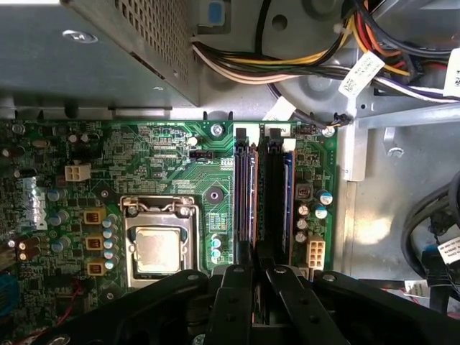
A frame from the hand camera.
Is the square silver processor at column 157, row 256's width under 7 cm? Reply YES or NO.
YES
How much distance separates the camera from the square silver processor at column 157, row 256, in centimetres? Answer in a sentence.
The camera sees the square silver processor at column 157, row 256 at a depth of 19.4 cm.
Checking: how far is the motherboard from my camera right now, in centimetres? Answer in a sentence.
The camera sees the motherboard at a depth of 19.4 cm.
